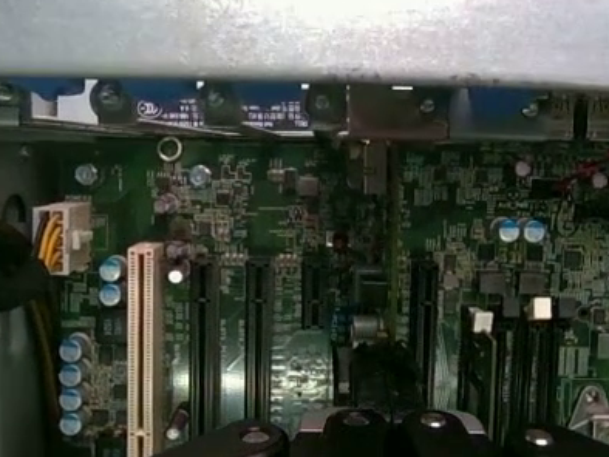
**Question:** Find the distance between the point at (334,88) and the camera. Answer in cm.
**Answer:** 11.5 centimeters

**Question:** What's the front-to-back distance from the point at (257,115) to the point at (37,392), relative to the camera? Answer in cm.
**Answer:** 11.5 centimeters

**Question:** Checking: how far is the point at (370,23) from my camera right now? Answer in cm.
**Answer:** 7.4 centimeters

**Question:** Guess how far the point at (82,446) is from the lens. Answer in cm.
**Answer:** 23.9 centimeters

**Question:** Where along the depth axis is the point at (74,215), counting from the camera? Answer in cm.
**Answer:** 21.6 centimeters

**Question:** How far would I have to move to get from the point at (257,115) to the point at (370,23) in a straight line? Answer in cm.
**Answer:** 4.8 centimeters

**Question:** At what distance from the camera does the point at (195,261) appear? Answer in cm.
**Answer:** 22.4 centimeters

